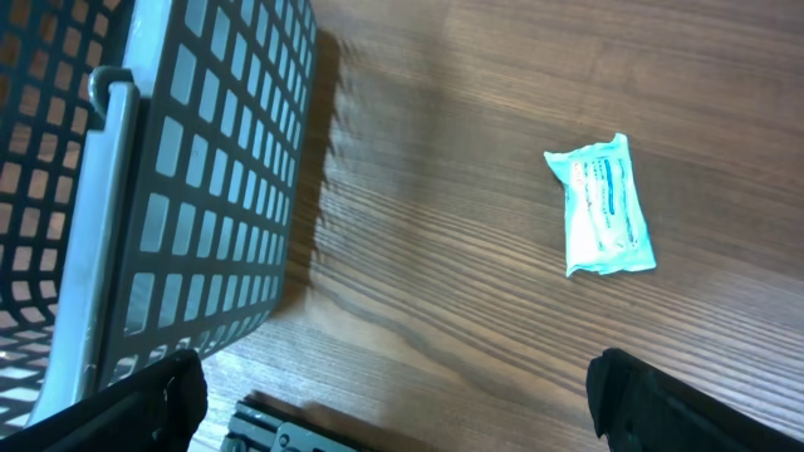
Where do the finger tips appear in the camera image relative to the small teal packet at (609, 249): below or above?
below
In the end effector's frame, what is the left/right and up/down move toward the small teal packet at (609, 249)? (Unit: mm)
181 to the right and 101 down
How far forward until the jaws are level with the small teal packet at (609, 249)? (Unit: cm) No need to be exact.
24
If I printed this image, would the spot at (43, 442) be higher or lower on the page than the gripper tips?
lower
